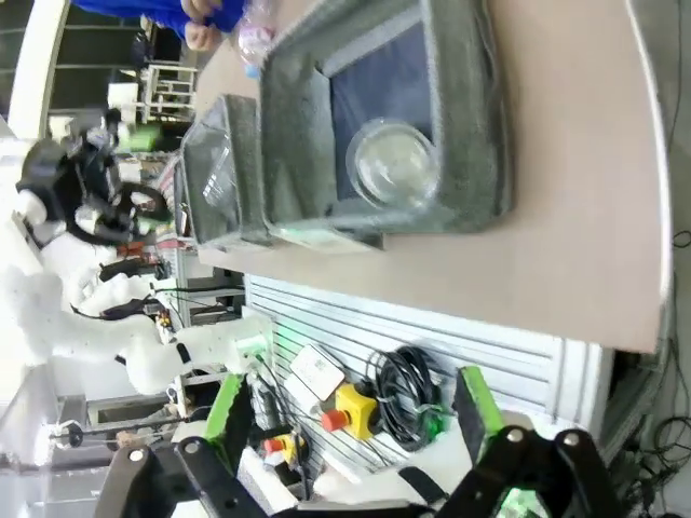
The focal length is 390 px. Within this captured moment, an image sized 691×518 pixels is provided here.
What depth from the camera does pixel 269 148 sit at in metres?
0.452

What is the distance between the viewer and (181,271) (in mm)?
2232

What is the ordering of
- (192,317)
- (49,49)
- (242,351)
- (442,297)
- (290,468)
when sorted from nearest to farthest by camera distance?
(442,297), (290,468), (242,351), (192,317), (49,49)

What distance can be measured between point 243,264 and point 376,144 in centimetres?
50.2

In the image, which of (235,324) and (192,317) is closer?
(235,324)

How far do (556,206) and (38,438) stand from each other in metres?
5.200

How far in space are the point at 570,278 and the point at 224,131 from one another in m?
0.596

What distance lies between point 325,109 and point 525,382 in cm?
41.5

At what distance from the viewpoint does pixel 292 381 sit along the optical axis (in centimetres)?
81.0

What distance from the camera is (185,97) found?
4.226m

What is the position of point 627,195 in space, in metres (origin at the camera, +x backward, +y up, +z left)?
(-0.199, 0.045, -0.179)

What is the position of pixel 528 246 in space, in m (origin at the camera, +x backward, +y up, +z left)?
(-0.269, 0.015, -0.136)

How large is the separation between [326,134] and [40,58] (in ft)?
17.836

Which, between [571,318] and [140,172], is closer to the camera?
[571,318]

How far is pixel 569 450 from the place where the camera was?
3.33 inches

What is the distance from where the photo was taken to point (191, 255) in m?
2.262

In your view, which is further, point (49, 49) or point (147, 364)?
point (49, 49)

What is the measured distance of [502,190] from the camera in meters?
0.270

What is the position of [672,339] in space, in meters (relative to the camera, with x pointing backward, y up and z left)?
(-0.829, -0.210, -0.944)

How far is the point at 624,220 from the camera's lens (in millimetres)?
203

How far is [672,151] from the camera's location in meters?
0.796

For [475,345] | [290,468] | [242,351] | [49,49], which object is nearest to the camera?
[475,345]

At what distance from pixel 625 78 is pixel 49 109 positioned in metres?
5.833
